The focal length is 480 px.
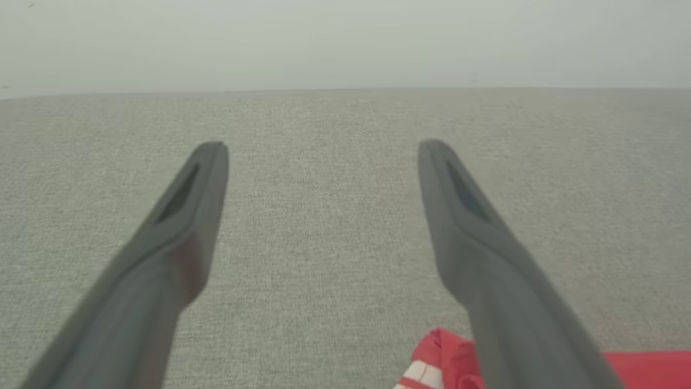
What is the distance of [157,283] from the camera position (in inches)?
2.87

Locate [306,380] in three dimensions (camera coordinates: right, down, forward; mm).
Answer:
(-18, 82, 231)

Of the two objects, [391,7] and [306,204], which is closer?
[306,204]

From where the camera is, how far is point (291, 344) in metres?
0.244

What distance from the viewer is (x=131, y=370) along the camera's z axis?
0.064m

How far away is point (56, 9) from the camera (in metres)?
0.561

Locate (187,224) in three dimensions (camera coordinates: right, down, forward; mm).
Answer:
(-25, 5, 79)

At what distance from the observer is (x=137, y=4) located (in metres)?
0.566

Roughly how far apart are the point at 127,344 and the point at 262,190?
269mm

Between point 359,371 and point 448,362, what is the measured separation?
0.043m

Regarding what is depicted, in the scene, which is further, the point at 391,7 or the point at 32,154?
the point at 391,7

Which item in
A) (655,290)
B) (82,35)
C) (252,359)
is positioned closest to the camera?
(252,359)

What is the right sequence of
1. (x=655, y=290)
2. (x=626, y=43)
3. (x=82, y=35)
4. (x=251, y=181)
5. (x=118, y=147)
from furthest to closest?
(x=626, y=43)
(x=82, y=35)
(x=118, y=147)
(x=251, y=181)
(x=655, y=290)

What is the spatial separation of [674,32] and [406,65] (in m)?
0.398

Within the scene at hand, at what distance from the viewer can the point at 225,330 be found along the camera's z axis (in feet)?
0.812

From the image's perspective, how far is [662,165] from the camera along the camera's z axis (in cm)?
37.0

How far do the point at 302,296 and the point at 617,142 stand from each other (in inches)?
11.70

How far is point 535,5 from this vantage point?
61.8 centimetres

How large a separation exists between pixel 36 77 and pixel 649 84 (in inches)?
34.45

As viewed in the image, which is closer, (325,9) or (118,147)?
(118,147)

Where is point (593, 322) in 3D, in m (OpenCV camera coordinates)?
(0.127, 0.065, 0.260)

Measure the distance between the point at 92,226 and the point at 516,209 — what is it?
0.878 ft

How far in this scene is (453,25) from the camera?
62.2 cm
